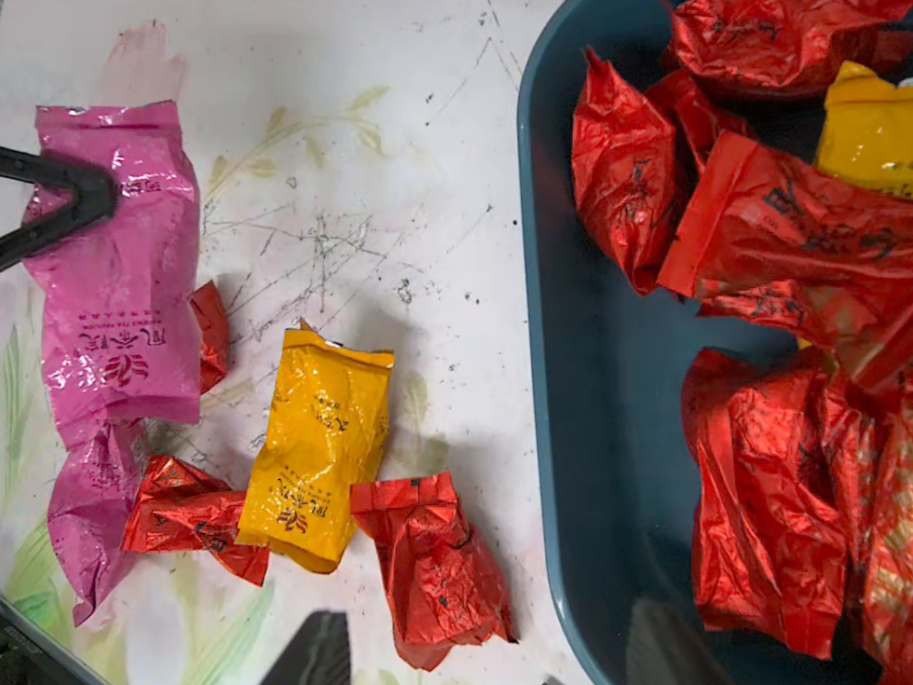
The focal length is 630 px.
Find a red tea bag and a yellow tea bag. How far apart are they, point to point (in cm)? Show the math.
Red tea bag: pixel (438, 566), depth ≈ 27.5 cm
Yellow tea bag: pixel (326, 418), depth ≈ 30.3 cm
Offset in the image plane ≈ 7.8 cm
Depth offset = 30.3 − 27.5 = 2.8 cm
Distance = √(offset in the image plane² + depth offset²) = √(7.8² + 2.8²) = 8.3 cm
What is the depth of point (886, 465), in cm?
18.0
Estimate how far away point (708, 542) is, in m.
0.219
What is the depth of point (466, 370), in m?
0.313
